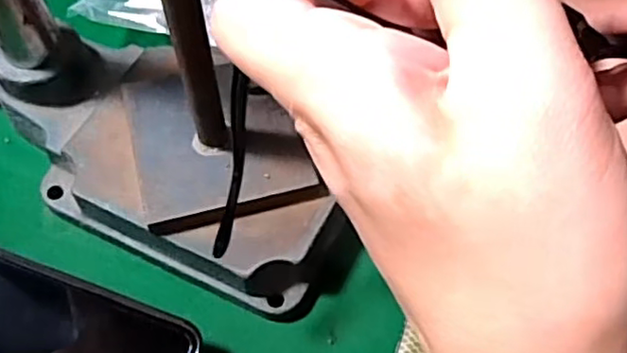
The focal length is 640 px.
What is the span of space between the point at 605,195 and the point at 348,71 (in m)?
0.052

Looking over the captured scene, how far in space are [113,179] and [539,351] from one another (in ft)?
0.777

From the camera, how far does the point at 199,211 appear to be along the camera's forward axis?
28.6cm

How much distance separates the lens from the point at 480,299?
0.379ft

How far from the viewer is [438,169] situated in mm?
114

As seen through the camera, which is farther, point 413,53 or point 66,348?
point 66,348

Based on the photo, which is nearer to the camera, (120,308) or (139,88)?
(120,308)

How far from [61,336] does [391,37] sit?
0.191 meters

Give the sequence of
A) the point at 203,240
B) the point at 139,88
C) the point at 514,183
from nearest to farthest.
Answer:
the point at 514,183 < the point at 203,240 < the point at 139,88

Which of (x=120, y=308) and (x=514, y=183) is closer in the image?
(x=514, y=183)

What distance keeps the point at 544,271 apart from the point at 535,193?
0.014m

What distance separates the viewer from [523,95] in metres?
0.112

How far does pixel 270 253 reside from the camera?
11.25 inches

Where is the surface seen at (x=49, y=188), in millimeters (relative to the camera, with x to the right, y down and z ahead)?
(-131, 7, 326)

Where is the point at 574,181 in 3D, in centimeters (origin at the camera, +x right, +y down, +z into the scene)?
(4.6, 0.1, 10.9)

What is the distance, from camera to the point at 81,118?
325 mm

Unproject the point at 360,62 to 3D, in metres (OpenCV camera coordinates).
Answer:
(0.009, -0.022, 0.124)

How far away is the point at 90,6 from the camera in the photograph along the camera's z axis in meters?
0.352

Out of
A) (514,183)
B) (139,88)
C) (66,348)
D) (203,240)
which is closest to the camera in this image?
(514,183)

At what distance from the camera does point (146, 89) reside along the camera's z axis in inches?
12.59

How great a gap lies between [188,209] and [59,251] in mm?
81

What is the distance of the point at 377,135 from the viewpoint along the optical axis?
118mm

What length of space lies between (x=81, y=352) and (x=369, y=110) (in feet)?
0.605
